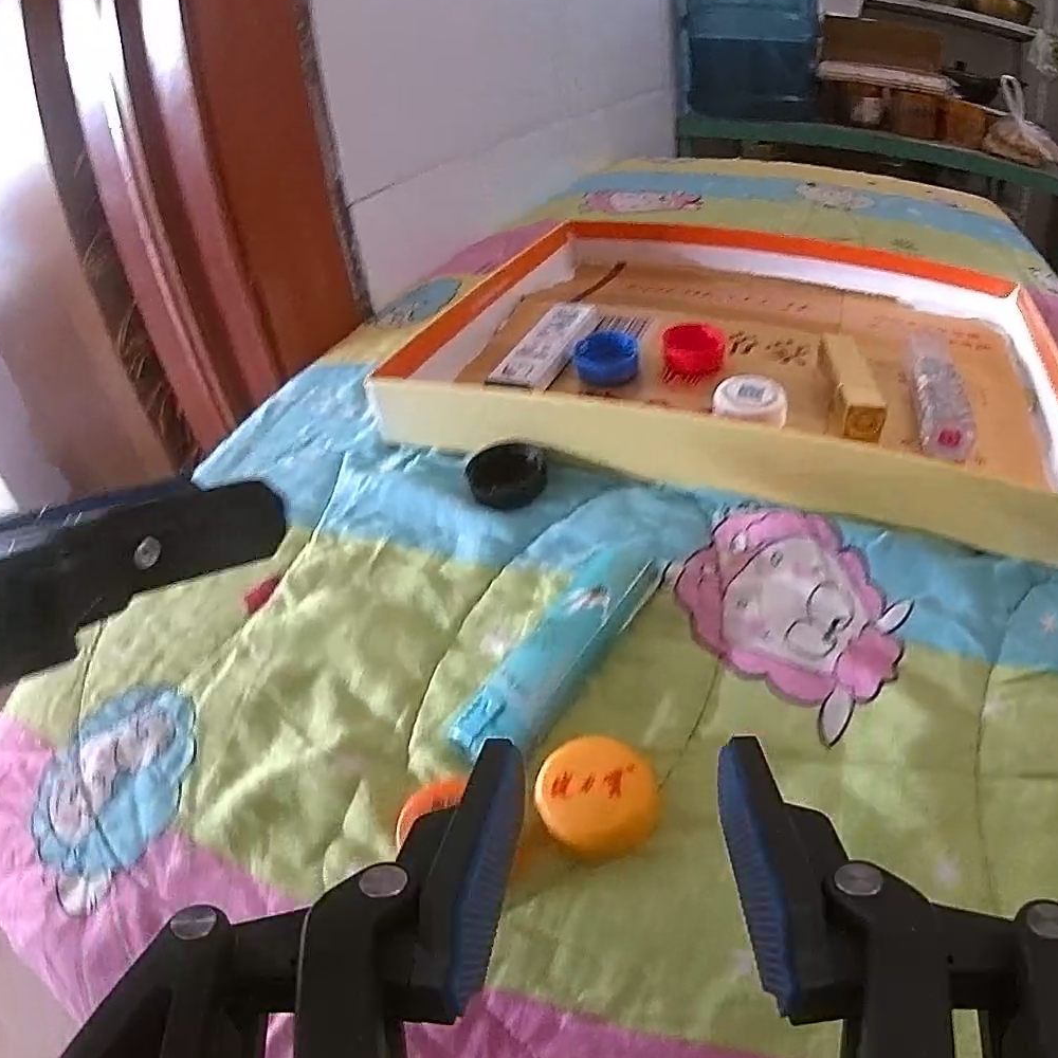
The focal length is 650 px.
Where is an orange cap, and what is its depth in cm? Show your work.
Pixel: (594, 791)
Edge pixels: (570, 742), (625, 852)
Span in the image = √((625 - 570)² + (852 - 742)²) = 123 px
Real span ≈ 3.0 cm
Distance = focal length × real span / span in the image = 650 × 3.0 / 123 = 15.9 cm
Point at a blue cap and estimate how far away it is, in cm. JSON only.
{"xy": [606, 362], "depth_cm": 29.3}
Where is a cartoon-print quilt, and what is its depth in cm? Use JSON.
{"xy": [1000, 729], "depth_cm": 16.2}
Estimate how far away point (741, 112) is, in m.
0.969
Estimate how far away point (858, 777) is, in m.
0.156
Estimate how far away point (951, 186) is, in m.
1.596
